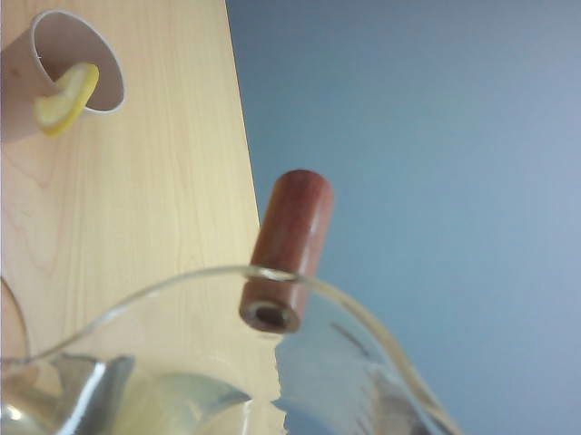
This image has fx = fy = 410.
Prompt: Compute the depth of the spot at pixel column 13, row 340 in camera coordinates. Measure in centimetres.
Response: roughly 28.5 cm

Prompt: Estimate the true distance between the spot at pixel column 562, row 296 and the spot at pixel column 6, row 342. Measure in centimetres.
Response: roughly 73.4 cm

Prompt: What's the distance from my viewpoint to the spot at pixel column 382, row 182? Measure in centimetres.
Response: roughly 75.4 cm

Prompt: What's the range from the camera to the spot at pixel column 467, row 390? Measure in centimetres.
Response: roughly 70.9 cm

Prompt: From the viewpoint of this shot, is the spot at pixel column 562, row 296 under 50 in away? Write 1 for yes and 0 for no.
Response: 1

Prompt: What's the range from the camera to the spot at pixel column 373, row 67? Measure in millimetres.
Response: roughly 754 mm

